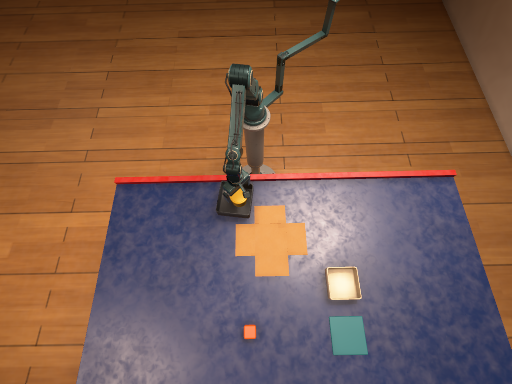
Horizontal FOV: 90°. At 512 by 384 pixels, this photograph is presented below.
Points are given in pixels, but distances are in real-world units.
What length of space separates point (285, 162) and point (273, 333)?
1.489 metres

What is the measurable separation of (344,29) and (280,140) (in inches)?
65.11

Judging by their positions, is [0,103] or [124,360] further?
[0,103]

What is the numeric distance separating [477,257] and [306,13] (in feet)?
9.990

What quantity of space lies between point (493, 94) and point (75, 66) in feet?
13.796

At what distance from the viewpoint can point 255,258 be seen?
1.166 meters

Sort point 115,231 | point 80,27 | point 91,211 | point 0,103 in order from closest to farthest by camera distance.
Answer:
1. point 115,231
2. point 91,211
3. point 0,103
4. point 80,27

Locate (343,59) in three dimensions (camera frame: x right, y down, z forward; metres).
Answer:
(0.929, -1.407, 2.719)

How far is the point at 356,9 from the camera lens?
3014 mm

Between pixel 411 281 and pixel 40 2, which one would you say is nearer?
pixel 411 281

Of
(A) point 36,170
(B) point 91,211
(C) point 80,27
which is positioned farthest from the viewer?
(C) point 80,27

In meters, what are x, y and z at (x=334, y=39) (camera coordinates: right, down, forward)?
(0.868, -1.687, 2.833)

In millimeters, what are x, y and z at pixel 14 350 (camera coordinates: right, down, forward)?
(-1657, 1088, 1758)

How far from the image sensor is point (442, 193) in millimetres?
1275

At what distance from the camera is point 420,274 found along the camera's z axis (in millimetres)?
1134

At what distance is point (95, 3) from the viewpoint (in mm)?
3133

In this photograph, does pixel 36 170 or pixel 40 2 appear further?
pixel 40 2

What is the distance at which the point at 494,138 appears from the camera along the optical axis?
2.326 m

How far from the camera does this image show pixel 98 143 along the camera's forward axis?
2375 mm

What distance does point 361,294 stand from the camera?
1.107 meters

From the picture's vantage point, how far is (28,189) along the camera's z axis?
221.1 centimetres

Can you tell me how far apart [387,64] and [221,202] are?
98.90 inches

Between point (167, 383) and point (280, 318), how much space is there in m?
0.503
